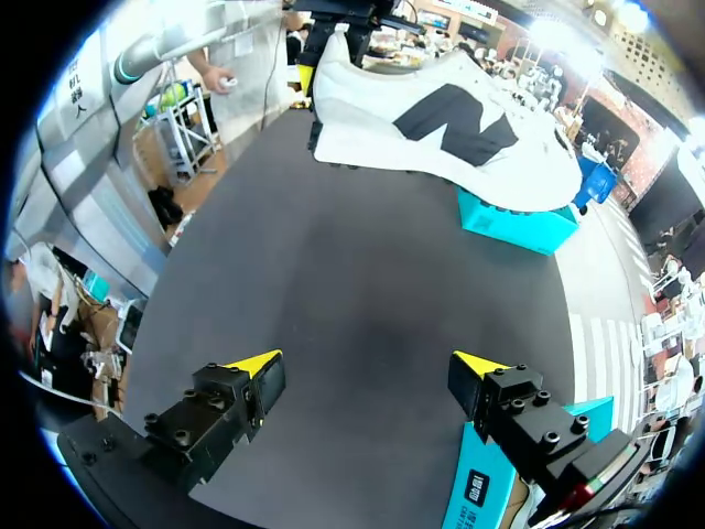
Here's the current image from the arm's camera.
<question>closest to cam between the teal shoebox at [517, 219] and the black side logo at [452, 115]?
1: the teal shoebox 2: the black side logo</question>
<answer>2</answer>
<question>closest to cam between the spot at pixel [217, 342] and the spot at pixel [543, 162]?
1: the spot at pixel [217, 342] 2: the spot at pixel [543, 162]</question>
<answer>2</answer>
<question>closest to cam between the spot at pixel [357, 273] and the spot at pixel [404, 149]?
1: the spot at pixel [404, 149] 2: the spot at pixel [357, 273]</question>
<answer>1</answer>
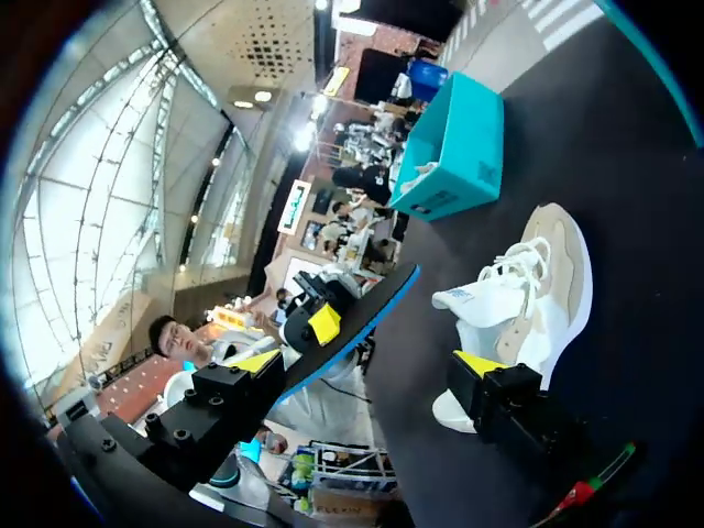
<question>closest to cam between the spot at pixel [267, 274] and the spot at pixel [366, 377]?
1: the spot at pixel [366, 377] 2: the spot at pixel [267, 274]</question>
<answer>1</answer>
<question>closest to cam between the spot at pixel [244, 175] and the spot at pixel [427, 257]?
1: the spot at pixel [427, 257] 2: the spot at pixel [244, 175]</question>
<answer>1</answer>
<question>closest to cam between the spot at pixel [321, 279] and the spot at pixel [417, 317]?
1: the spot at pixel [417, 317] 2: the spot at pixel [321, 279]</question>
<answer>2</answer>
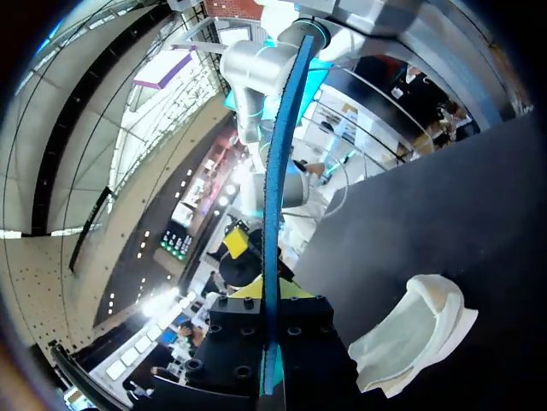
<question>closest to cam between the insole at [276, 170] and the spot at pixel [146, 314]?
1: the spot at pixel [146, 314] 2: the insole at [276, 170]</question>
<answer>2</answer>
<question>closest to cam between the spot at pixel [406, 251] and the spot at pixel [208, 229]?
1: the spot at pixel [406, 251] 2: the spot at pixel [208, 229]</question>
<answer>1</answer>
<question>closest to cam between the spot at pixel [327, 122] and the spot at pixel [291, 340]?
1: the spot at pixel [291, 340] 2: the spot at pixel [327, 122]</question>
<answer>1</answer>
